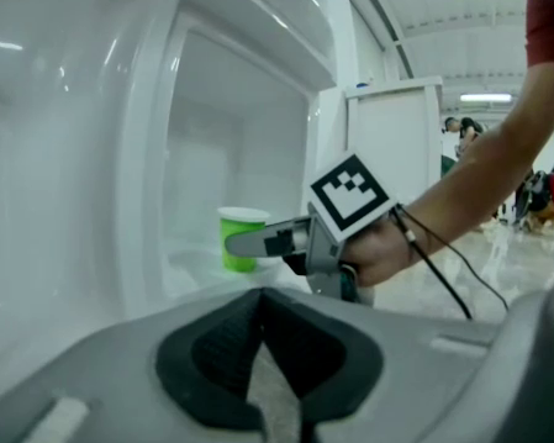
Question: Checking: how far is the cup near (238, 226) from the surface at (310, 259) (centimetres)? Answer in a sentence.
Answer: Taking depth into account, the cup near (238, 226) and the surface at (310, 259) are 9.6cm apart.

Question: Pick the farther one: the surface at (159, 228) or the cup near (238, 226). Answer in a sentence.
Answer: Checking the surface at (159, 228) against the cup near (238, 226), the farther from the camera turns out to be the cup near (238, 226).

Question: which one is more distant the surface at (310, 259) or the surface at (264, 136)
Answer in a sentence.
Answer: Of the two, the surface at (310, 259) and the surface at (264, 136), the farther is the surface at (264, 136).

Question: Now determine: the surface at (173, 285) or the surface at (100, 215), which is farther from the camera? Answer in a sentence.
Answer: From the camera's viewpoint, the farther of the surface at (173, 285) and the surface at (100, 215) is the surface at (173, 285).

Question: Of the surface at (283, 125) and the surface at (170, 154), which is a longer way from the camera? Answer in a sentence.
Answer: Between the surface at (283, 125) and the surface at (170, 154), the more distant from the lens is the surface at (283, 125).

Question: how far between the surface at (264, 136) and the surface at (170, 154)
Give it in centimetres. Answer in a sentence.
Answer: From the surface at (264, 136) to the surface at (170, 154) it is 18.5cm.

